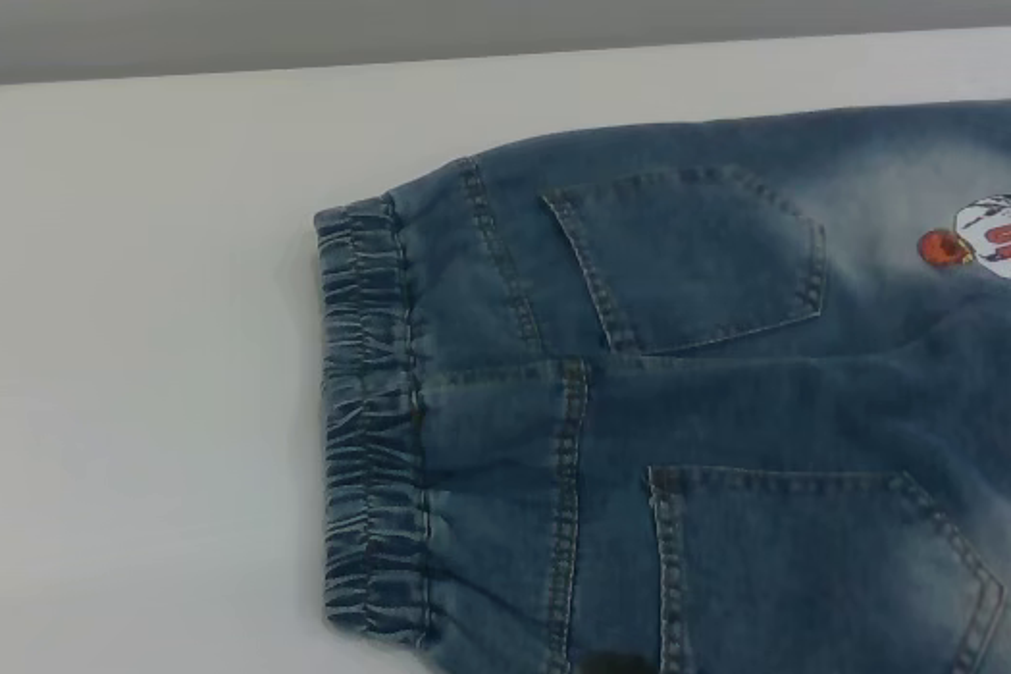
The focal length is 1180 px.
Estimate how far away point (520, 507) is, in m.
0.51
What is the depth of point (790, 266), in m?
0.61
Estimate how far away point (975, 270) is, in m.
0.61
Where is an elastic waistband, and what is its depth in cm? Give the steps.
Position in the image: (376, 499)
Edge pixels: (324, 424), (417, 421)
Size in the image = √((417 − 324)² + (424 − 421)²) = 93 px
True size ≈ 4.2 cm
Depth = focal length × true size / size in the image = 1180 × 4.2 / 93 = 53.3 cm
